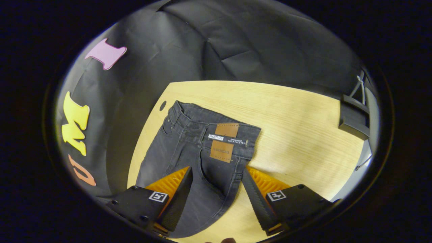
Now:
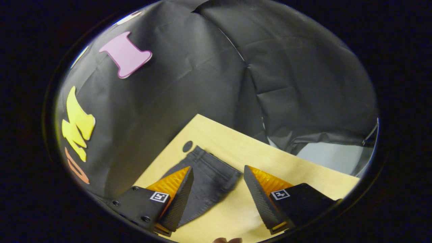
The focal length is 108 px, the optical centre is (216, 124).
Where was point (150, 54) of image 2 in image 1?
[125, 48]
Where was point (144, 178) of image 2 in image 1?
[137, 148]
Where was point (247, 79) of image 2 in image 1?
[208, 49]
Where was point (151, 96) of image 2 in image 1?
[131, 77]
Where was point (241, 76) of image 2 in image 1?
[202, 48]
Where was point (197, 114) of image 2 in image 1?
[170, 83]
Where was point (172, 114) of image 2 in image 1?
[149, 87]
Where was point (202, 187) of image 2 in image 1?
[170, 123]
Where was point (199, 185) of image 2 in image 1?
[169, 123]
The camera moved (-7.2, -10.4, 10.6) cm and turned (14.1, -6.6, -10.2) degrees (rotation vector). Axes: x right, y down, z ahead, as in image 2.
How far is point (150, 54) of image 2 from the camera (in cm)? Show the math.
Same point in image 1: (125, 48)
Lens distortion: too large to triangulate
Depth ≈ 26.9 cm
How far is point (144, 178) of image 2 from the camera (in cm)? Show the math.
Same point in image 1: (137, 148)
Lens distortion: too large to triangulate
Depth ≈ 38.3 cm
